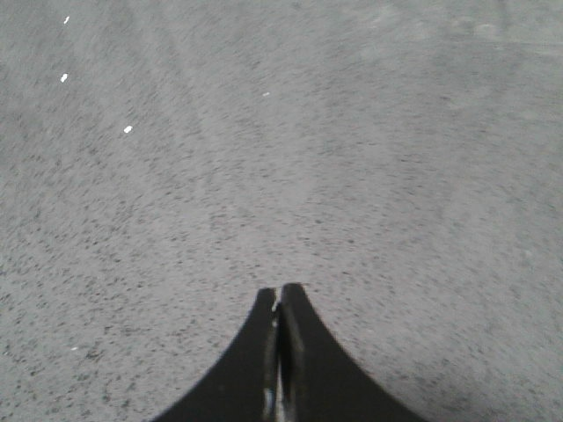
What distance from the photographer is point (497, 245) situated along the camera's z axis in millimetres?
287

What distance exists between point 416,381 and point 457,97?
255mm

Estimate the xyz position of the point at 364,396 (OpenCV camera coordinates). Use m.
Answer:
(0.013, 0.029, 0.065)

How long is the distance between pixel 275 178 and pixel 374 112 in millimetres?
113

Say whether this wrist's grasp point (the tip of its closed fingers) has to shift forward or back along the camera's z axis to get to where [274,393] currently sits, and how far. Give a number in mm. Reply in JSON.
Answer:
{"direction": "back", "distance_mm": 43}

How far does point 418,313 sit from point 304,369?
0.668 ft

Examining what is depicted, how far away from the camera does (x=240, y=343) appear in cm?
8.5

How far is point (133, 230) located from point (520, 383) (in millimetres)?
249

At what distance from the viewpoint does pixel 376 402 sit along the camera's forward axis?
0.206ft

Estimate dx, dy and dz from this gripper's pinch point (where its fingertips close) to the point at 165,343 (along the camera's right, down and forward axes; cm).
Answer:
(-6.7, 4.9, 13.0)

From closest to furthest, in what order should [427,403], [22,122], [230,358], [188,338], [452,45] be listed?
1. [230,358]
2. [427,403]
3. [188,338]
4. [22,122]
5. [452,45]

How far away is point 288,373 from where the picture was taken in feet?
0.300

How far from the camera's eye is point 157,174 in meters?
0.328

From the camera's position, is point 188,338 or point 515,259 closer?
point 188,338

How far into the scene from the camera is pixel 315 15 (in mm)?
471

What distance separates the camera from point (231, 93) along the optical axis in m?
0.389

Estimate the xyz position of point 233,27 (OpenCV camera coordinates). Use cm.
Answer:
(-4.7, -18.1, 45.5)

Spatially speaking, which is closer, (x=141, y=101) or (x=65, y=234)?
(x=65, y=234)

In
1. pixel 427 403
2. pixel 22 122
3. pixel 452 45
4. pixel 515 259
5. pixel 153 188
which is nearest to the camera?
pixel 427 403

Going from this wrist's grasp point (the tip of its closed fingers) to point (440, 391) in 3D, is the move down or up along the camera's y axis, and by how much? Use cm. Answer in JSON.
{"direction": "down", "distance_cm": 6.9}

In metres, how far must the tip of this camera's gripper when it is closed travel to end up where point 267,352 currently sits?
0.035

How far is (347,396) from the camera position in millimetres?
65

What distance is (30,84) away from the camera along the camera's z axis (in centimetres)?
39.7

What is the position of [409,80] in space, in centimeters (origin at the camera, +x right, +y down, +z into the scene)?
(12.0, -11.1, 40.0)

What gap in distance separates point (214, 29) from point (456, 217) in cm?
30.8

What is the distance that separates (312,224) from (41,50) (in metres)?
0.331

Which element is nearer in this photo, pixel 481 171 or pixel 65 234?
pixel 65 234
